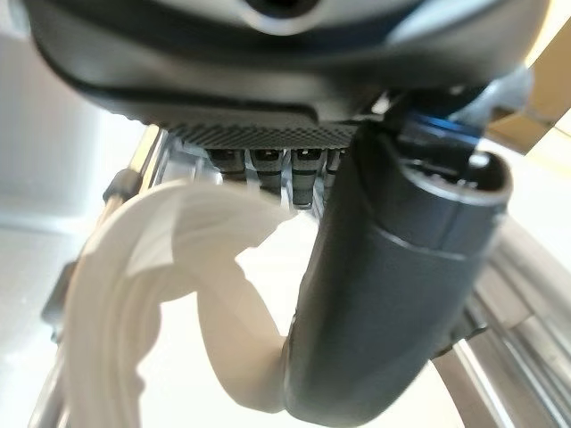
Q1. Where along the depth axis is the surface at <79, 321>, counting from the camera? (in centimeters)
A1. 10.1 cm.

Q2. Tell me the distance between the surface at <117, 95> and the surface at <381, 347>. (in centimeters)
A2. 7.7 cm.

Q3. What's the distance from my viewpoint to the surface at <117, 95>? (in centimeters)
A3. 5.0 cm.

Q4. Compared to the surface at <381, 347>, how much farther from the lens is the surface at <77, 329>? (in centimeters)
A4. 3.4 cm.

